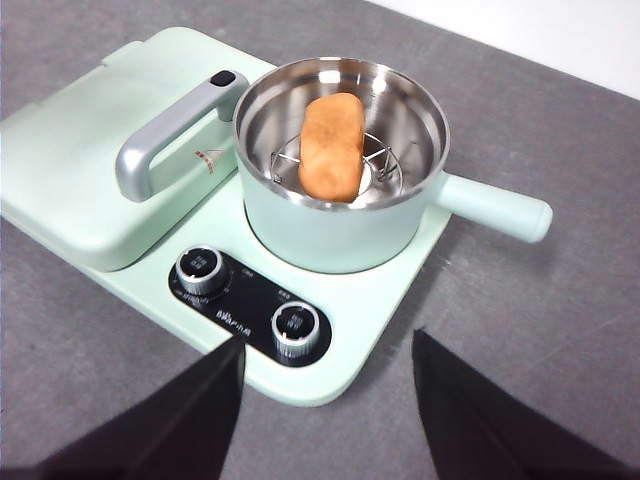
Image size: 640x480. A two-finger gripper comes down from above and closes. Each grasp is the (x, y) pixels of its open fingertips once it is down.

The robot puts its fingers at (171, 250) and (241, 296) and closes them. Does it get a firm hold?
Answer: Yes

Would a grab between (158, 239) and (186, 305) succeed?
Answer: No

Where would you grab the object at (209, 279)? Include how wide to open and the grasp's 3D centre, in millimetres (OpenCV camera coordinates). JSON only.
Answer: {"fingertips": [[176, 251], [232, 296]], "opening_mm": 60, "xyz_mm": [-94, 26, 341]}

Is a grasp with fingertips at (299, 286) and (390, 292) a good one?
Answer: No

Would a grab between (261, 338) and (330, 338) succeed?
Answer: Yes

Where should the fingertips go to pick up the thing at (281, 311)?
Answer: [[258, 332], [333, 333]]

